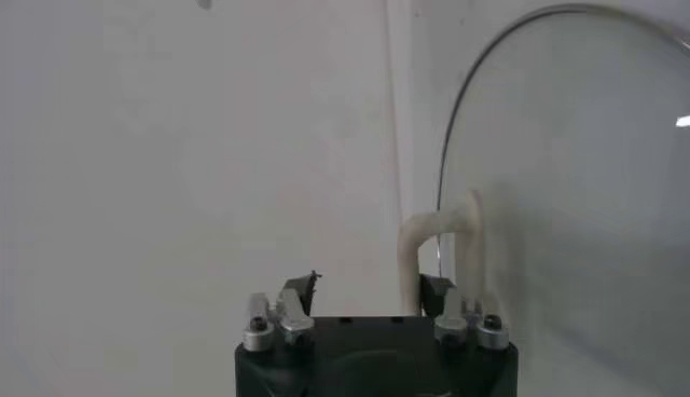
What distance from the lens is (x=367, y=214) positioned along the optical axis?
0.572 metres

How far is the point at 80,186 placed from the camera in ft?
1.664

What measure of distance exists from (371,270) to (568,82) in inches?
17.68

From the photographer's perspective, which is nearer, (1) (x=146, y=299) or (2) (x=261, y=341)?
(2) (x=261, y=341)

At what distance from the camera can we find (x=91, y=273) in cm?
51.2

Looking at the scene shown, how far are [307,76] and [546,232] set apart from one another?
1.469 feet

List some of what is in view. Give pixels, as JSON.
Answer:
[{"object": "handle", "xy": [431, 231]}]

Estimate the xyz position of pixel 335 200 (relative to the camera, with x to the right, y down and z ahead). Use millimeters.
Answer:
(-15, -7, 565)

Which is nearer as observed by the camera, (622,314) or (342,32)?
(622,314)

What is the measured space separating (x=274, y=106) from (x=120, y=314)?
384 millimetres

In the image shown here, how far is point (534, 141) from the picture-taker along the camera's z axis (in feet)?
0.638

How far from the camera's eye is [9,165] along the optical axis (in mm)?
493

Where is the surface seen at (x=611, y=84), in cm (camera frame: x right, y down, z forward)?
(10.7, -4.8, 14.2)

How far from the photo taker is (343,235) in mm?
568

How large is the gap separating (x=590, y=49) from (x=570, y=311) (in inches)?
5.04

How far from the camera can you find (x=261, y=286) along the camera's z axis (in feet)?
1.807

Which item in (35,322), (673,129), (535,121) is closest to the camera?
(673,129)

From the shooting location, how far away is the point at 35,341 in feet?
1.651
